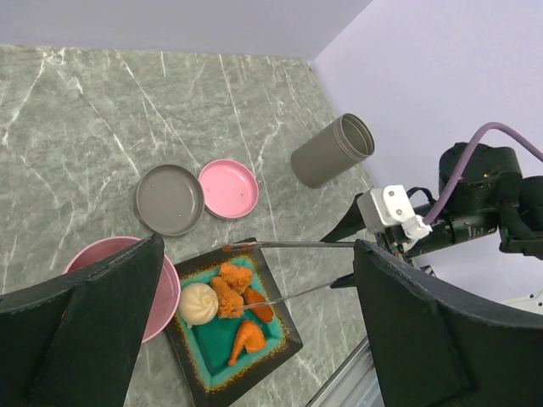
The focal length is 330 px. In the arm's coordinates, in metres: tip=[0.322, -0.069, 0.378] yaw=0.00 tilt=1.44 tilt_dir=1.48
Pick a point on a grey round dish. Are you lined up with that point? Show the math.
Grey round dish: at (168, 191)
Going straight down, the gripper lands at: (99, 339)
Offset right in the picture ≈ 0.044 m
Offset up in the picture ≈ 0.225 m
Picture right, in the arm's axes = (cos(yaw), sin(yaw)) = (cos(0.00), sin(0.00)) = (1.000, 0.000)
Picture up, in the arm's axes = (-sin(yaw), cos(yaw)) = (0.000, 1.000)
Move = offset right * picture right + offset up * picture up = 0.044 * (1.000, 0.000) + 0.225 * (0.000, 1.000) = (0.044, 0.225) m
New position = tip + move = (0.322, -0.069) + (0.044, 0.225) = (0.366, 0.156) m
Distance to move = sqrt(0.044^2 + 0.225^2) = 0.229 m
Lined up (within 0.02 m)? 0.229 >= 0.02, so no
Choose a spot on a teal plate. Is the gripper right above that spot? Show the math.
Teal plate: at (202, 347)
Going straight down, the gripper lands at: (99, 339)
Offset right in the picture ≈ 0.136 m
Offset up in the picture ≈ 0.002 m
Picture right, in the arm's axes = (cos(yaw), sin(yaw)) = (cos(0.00), sin(0.00)) = (1.000, 0.000)
Picture up, in the arm's axes = (-sin(yaw), cos(yaw)) = (0.000, 1.000)
Move = offset right * picture right + offset up * picture up = 0.136 * (1.000, 0.000) + 0.002 * (0.000, 1.000) = (0.136, 0.002) m
New position = tip + move = (0.322, -0.069) + (0.136, 0.002) = (0.458, -0.067) m
Distance to move = sqrt(0.136^2 + 0.002^2) = 0.136 m
Lined up (within 0.02 m)? 0.136 >= 0.02, so no
